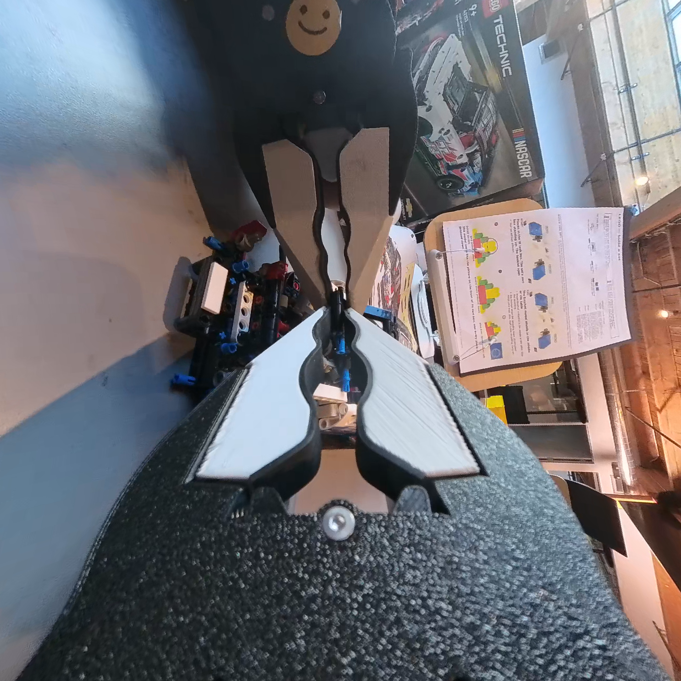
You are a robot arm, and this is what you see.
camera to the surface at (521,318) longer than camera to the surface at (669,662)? no
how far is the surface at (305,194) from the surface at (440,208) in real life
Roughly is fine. approximately 53 centimeters
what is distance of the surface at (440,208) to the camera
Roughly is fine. approximately 58 centimeters
